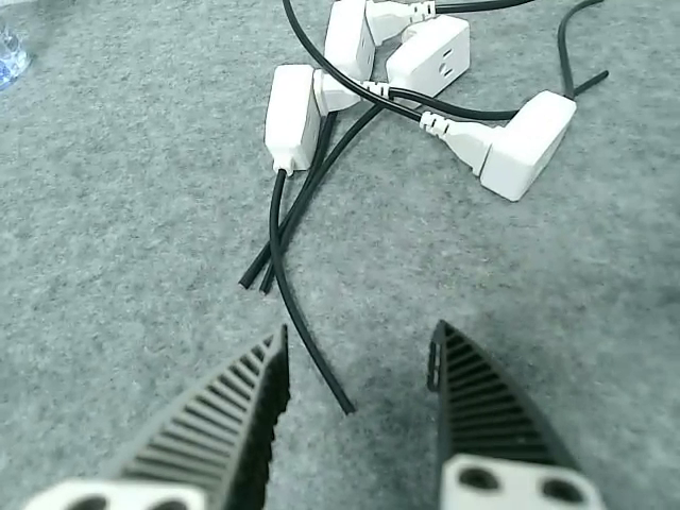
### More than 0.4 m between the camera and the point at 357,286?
nope

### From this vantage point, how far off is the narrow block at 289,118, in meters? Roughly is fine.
roughly 0.24 m

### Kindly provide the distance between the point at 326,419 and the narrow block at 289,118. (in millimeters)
roughly 144 mm

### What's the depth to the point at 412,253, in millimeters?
roughly 220 mm

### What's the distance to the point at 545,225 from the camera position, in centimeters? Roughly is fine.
roughly 22 cm

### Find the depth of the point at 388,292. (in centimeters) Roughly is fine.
roughly 21 cm

